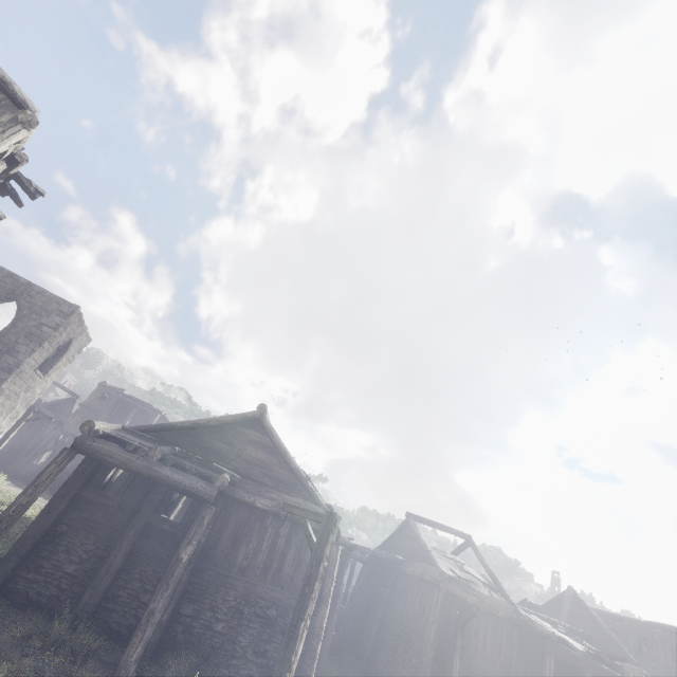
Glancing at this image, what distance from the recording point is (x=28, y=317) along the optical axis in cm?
2150

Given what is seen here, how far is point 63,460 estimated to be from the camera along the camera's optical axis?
997 centimetres

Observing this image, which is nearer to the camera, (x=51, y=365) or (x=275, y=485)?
(x=275, y=485)

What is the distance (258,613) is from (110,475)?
779cm

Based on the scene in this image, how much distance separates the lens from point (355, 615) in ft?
77.3

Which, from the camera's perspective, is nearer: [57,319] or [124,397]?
[57,319]

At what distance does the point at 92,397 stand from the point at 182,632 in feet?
106

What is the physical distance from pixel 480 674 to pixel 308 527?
1777 centimetres

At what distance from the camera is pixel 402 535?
23.9 m

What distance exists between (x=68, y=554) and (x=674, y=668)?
35.9 metres

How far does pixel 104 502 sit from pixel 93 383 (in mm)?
73749

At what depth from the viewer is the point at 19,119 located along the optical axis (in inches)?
321

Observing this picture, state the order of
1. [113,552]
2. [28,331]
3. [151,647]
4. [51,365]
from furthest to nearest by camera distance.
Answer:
[51,365] > [28,331] > [113,552] > [151,647]

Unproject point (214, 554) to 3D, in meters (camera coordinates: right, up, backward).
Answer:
(-4.28, -7.44, -11.65)

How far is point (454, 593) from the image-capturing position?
18344 mm

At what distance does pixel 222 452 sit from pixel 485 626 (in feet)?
57.0

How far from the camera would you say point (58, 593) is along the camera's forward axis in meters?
10.1

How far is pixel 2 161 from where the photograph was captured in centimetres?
949

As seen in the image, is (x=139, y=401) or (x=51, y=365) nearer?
(x=51, y=365)

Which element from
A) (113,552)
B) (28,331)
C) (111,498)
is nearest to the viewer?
(113,552)

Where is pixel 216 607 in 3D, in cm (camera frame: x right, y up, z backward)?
(-396, -873, -1098)

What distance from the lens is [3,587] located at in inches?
386

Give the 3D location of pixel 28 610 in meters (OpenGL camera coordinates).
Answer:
(-8.76, -7.68, -9.55)
